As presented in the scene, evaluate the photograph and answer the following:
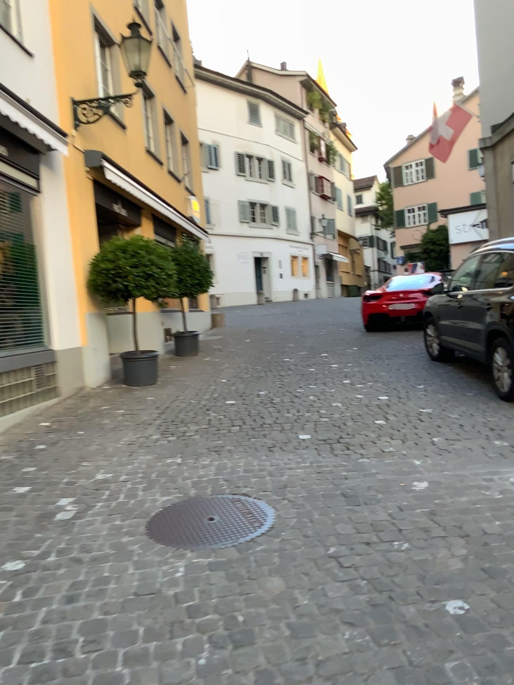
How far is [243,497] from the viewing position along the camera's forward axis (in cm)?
349

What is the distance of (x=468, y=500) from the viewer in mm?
3332

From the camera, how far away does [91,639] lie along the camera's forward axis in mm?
2164

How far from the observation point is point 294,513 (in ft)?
10.6

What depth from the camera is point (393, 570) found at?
2559 millimetres

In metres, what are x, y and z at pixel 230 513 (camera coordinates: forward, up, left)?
(3.26, -1.03, 0.15)

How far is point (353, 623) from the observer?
2.17 meters

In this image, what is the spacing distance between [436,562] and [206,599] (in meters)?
1.08

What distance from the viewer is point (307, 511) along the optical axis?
3.25 m

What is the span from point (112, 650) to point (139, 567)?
61 centimetres

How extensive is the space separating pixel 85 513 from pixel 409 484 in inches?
79.5

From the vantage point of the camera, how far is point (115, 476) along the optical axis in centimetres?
404

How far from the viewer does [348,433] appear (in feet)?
15.7

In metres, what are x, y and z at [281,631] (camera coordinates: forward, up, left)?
(2.14, -1.12, -0.10)

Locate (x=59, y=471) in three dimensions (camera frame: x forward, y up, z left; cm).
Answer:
(423, -102, 147)
